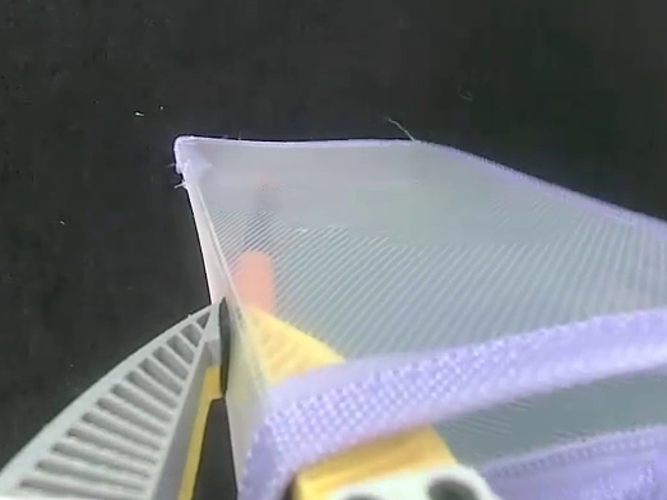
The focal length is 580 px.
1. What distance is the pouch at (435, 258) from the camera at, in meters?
Its depth is about 0.234 meters.
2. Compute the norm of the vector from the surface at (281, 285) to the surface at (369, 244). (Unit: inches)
Best guess: 1.8 inches.
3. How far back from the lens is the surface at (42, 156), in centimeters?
25.8 centimeters.
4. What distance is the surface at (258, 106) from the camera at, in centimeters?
27.9 centimeters.
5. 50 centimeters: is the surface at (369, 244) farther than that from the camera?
no
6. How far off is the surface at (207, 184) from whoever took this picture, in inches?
Close to 9.8 inches.
